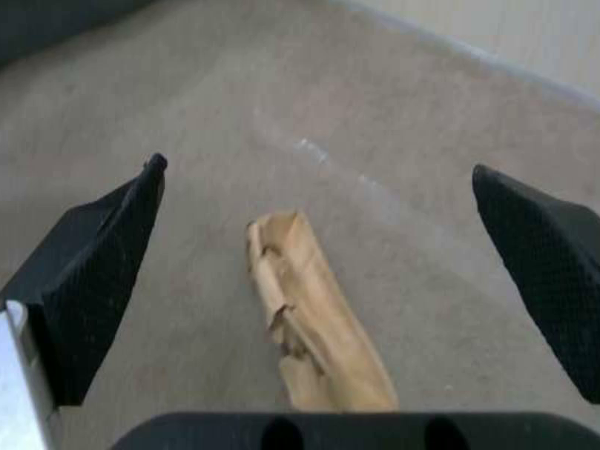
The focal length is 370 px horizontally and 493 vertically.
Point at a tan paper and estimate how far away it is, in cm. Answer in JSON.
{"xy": [334, 371], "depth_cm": 25.7}
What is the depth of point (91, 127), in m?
0.50
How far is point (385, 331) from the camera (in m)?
0.33
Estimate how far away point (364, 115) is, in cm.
53.5
